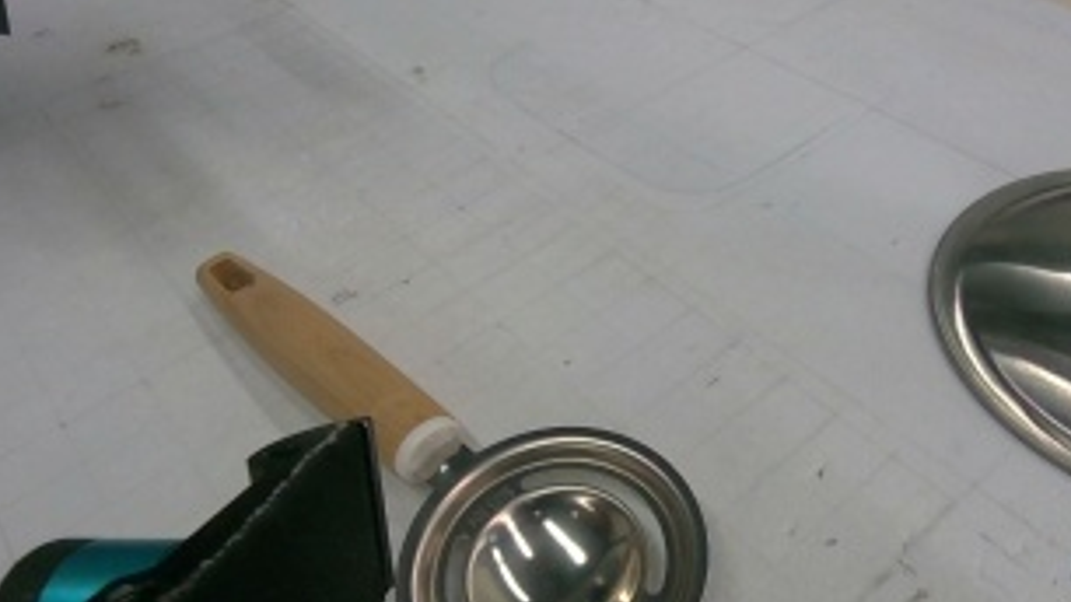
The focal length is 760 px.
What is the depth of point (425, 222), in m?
0.276
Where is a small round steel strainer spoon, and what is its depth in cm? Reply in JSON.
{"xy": [554, 544], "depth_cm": 18.2}
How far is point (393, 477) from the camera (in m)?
0.208
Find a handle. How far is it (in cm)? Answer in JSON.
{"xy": [334, 369], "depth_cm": 20.8}
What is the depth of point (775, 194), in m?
0.277
